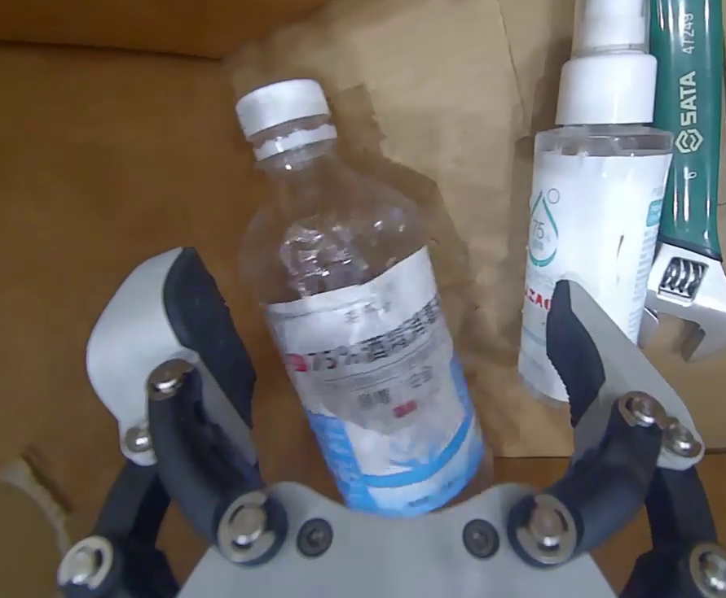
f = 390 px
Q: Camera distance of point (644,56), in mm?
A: 90 mm
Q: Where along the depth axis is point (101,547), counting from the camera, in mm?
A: 71 mm
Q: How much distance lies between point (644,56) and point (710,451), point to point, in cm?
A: 16.7 cm
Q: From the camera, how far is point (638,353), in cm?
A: 8.8 cm
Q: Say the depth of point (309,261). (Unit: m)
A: 0.124 m
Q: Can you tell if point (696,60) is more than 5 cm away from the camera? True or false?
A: true
